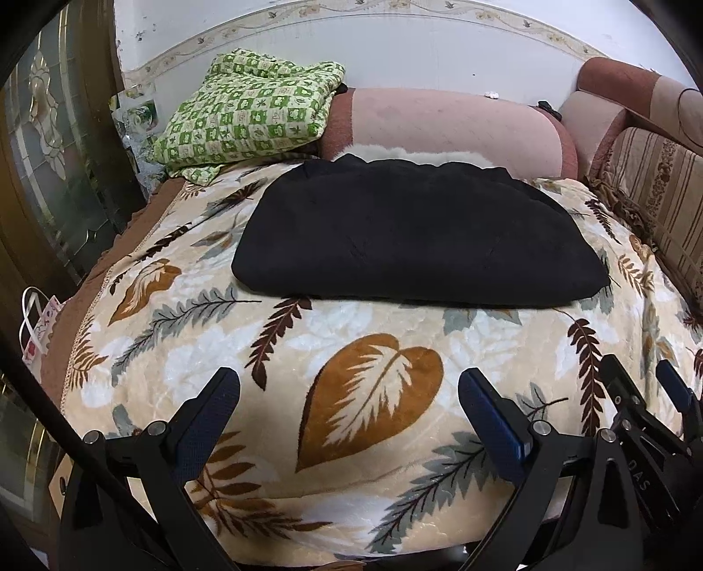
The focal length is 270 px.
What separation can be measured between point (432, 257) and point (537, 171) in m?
0.635

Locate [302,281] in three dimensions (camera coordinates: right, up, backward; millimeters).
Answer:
(-55, 14, -304)

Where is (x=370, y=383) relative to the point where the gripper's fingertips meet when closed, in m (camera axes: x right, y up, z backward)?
(0.019, -0.048, -0.109)

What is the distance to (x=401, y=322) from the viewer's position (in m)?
0.300

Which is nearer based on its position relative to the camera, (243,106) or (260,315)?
(260,315)

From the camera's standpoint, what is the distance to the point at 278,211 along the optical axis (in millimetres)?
337

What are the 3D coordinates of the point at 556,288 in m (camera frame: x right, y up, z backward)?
(0.252, 0.006, -0.260)

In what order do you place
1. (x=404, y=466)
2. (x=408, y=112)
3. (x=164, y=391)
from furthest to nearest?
(x=408, y=112), (x=164, y=391), (x=404, y=466)

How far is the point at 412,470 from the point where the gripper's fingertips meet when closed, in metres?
0.131

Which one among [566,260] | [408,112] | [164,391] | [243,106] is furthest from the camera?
[408,112]

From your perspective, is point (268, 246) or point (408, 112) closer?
point (268, 246)

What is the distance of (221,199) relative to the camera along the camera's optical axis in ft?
1.837

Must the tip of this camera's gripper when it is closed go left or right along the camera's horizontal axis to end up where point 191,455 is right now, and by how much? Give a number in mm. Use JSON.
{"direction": "left", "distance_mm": 51}

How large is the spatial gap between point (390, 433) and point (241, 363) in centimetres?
16.2

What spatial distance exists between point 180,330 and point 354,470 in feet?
0.806

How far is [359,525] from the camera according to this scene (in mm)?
160

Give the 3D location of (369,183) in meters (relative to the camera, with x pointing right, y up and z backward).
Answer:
(0.024, 0.136, -0.315)

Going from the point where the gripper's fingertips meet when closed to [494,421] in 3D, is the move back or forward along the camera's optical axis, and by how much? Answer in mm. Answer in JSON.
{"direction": "back", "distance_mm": 51}

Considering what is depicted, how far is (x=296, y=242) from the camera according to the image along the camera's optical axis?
0.301 metres

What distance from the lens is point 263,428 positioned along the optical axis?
0.214m

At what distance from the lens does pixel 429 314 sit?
30.7 cm

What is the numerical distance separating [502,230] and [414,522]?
1.005 feet

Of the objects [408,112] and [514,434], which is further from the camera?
[408,112]

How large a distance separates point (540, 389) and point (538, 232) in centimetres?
18.7

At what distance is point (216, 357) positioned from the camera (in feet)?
0.865

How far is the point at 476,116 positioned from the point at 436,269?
1.966ft

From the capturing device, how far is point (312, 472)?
18.9cm
